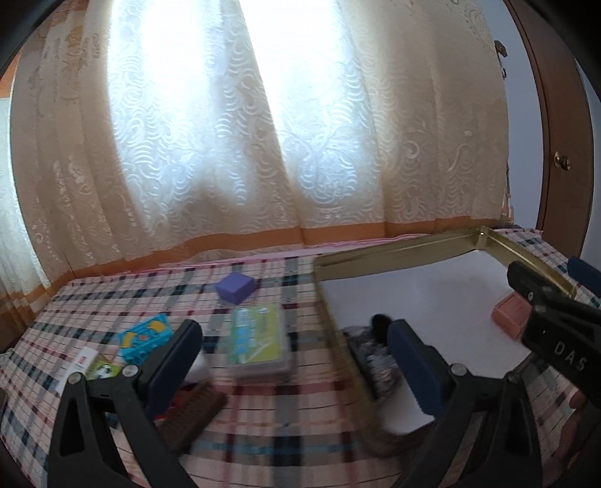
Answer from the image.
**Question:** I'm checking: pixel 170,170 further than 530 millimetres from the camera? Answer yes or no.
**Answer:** No

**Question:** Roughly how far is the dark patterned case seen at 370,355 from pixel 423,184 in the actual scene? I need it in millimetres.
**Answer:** 308 millimetres

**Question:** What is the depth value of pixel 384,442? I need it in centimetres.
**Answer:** 8.3 centimetres

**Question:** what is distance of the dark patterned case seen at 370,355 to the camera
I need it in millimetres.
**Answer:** 145 millimetres

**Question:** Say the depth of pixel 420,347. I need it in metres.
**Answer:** 0.078 metres

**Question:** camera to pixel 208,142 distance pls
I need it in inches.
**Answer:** 12.0 inches

